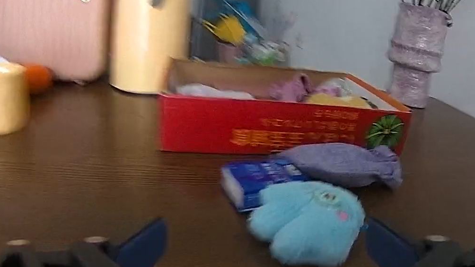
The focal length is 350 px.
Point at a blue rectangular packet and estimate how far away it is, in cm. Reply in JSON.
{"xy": [259, 178], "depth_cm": 32.3}
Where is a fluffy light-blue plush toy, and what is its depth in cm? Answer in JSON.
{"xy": [308, 226], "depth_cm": 25.5}
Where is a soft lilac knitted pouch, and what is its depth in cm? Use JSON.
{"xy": [346, 164], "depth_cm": 34.9}
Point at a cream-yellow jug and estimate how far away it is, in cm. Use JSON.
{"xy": [151, 15], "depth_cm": 55.6}
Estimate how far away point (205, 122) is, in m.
0.40
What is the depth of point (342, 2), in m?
1.61
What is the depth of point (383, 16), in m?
1.27
